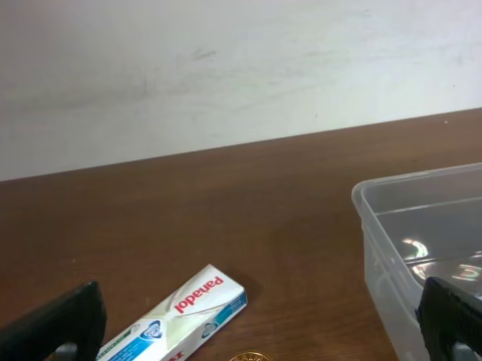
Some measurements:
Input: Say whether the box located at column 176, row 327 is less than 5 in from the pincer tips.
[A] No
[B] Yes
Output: A
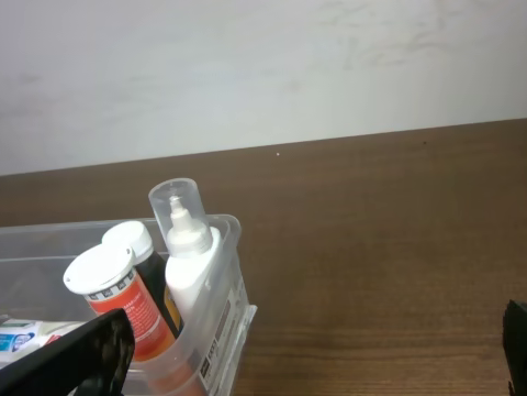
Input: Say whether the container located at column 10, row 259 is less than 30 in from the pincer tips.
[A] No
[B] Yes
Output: B
